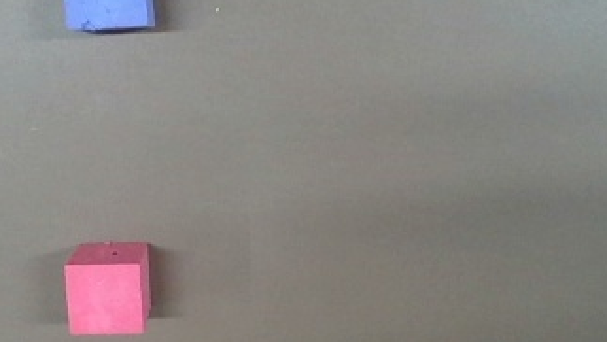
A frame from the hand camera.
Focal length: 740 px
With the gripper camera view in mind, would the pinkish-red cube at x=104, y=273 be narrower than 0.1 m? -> Yep
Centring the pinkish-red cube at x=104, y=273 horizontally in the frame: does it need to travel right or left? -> Right
